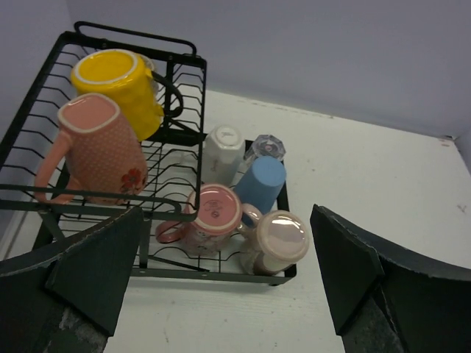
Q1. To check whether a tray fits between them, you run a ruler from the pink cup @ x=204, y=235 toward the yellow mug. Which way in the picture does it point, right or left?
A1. left

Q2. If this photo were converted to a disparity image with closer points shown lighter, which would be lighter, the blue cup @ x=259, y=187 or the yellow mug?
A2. the yellow mug

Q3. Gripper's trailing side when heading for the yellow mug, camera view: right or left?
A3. right

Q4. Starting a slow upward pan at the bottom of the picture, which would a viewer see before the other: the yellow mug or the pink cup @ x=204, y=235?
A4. the pink cup

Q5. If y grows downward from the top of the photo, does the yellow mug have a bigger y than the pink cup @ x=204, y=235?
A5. no

